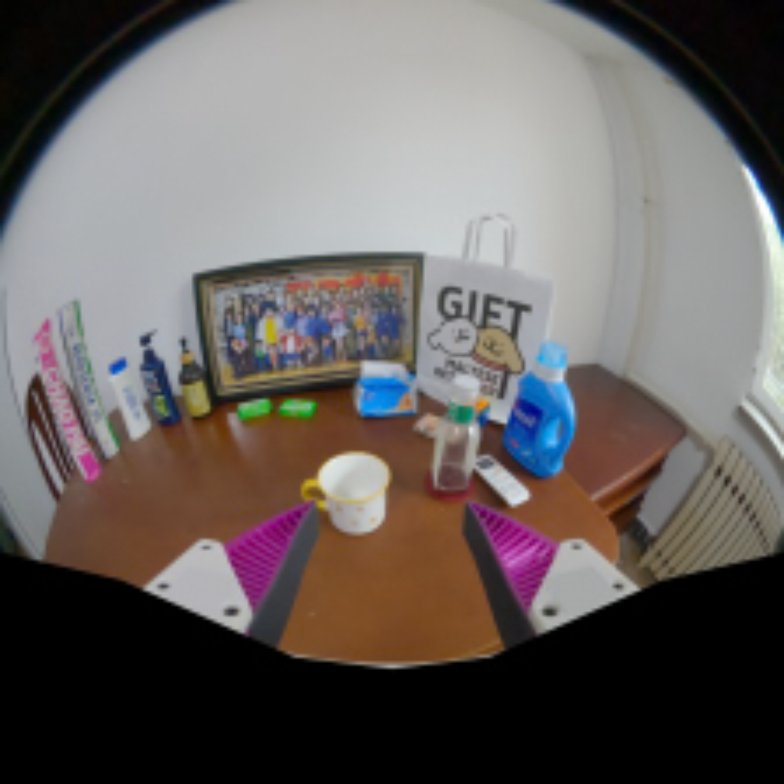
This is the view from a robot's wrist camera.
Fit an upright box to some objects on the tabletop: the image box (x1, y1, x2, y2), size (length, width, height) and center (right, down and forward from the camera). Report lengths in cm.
white mug: [301, 452, 392, 536]; [14.0, 9.3, 8.7]; [-7.5, 15.5, 42.7] cm

